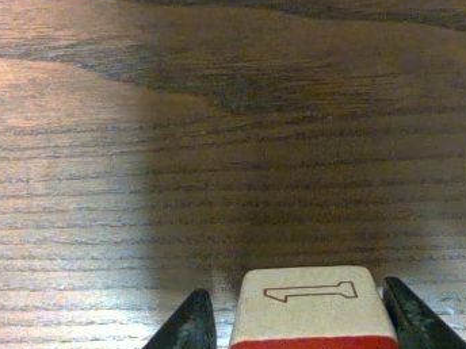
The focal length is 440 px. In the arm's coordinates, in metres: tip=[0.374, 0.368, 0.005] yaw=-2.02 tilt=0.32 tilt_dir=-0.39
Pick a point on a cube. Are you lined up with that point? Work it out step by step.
Cube: pixel (312, 341)
Going straight down, the gripper lands at: (284, 324)
Offset right in the image ≈ 0.005 m
Offset up in the image ≈ 0.007 m (as if seen from straight overhead; perspective puts the point's pixel below the landing spot)
Image right, in the arm's axes = (cos(yaw), sin(yaw)) = (cos(-2.02), sin(-2.02)) = (-0.434, -0.901)
Image up, in the arm's axes = (-sin(yaw), cos(yaw)) = (0.901, -0.434)
Move = offset right * image right + offset up * image up = 0.005 * (-0.434, -0.901) + 0.007 * (0.901, -0.434) = (0.004, -0.008) m
New position = tip + move = (0.374, 0.368) + (0.004, -0.008) = (0.378, 0.360) m
Length of the move = sqrt(0.004^2 + (-0.008)^2) = 0.009 m
Lined up (within 0.02 m)? 0.009 < 0.02, so yes
